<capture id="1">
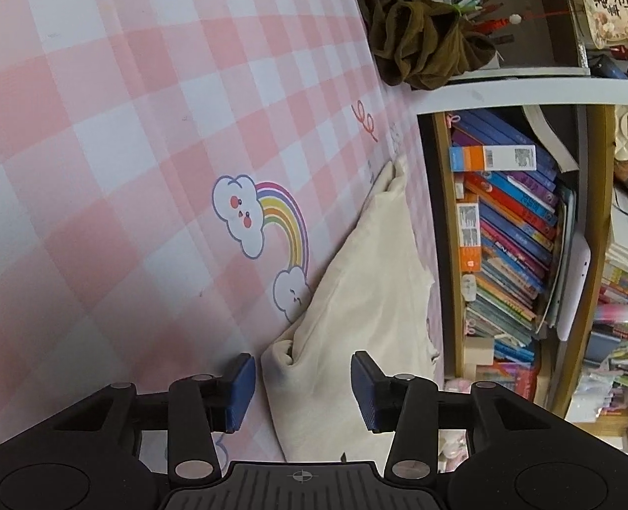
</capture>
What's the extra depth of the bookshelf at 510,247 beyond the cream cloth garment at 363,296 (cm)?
41.6

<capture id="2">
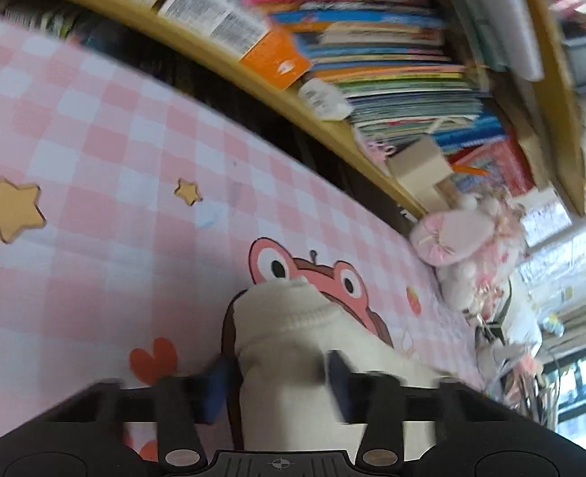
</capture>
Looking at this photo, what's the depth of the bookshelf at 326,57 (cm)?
34.1

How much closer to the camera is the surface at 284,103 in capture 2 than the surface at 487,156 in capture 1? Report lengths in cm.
22.7

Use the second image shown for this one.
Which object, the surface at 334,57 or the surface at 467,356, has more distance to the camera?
surface at 467,356

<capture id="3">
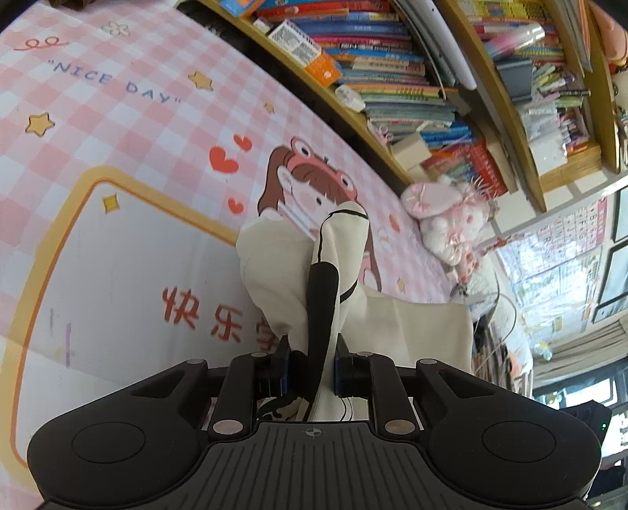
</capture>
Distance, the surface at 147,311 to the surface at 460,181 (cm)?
69.1

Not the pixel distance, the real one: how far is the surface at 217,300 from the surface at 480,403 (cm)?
17.7

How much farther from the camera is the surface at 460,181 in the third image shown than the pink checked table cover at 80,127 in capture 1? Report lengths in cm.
53.1

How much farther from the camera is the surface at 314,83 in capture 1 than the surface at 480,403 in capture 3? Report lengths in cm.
16.6

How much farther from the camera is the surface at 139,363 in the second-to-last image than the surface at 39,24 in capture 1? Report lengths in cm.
5.6

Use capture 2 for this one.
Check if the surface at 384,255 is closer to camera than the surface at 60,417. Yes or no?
no

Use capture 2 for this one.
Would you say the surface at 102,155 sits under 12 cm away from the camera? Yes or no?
no

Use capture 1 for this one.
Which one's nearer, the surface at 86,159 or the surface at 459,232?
surface at 86,159

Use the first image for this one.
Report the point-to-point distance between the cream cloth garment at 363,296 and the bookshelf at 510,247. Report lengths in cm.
55.0

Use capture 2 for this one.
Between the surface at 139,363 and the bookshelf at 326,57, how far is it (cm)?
35.0

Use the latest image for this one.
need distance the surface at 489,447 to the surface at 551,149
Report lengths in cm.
69.9

